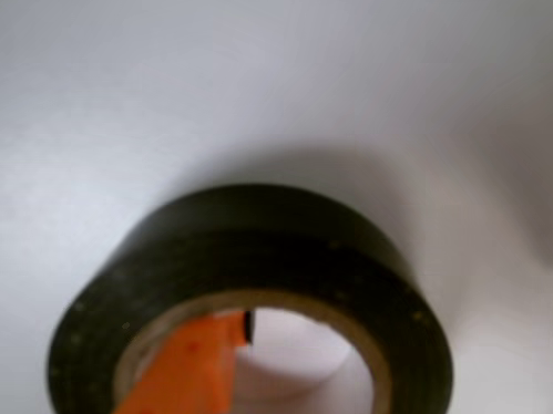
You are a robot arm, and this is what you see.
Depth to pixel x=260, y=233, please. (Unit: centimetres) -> 4.6
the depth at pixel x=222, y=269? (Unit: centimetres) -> 5.1
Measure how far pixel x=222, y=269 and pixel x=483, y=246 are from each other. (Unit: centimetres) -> 4.5
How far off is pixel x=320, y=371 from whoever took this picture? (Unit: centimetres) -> 7.6
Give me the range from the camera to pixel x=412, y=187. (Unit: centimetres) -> 5.9
